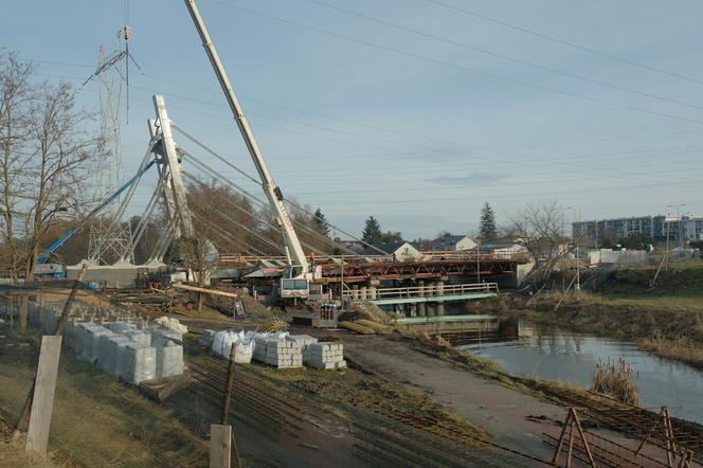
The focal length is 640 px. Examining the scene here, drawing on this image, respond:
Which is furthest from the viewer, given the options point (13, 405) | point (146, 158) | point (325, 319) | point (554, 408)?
point (146, 158)

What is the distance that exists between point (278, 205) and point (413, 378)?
2771cm

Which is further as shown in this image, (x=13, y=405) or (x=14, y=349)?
(x=14, y=349)

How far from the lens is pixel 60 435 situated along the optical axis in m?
10.1

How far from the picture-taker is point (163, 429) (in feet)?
36.0

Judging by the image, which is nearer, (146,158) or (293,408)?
(293,408)

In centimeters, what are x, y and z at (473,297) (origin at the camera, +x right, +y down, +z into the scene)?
(1140, 587, 5922)

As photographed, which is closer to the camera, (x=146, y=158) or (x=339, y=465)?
(x=339, y=465)

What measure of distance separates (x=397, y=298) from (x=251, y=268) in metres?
13.7

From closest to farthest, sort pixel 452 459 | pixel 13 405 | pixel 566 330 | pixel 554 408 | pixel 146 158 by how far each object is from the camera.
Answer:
pixel 452 459, pixel 13 405, pixel 554 408, pixel 566 330, pixel 146 158

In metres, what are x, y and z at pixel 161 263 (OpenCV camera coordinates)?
(-14.96, 2.29, 50.00)

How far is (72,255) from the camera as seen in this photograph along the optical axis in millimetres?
75688

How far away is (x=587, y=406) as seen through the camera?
16.1 m

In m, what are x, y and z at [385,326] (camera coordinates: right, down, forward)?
(1.75, 4.71, 32.31)

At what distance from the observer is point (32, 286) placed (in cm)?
2130

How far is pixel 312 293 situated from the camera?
45.8 m

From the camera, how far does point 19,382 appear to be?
13.6 m

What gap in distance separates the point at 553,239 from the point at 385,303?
20.9m

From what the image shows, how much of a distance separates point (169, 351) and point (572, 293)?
43.5 metres

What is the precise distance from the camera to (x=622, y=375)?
63.0 feet

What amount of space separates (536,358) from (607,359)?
3.11 meters

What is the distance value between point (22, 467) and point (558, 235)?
63.3m

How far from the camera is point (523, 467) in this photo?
10070 millimetres
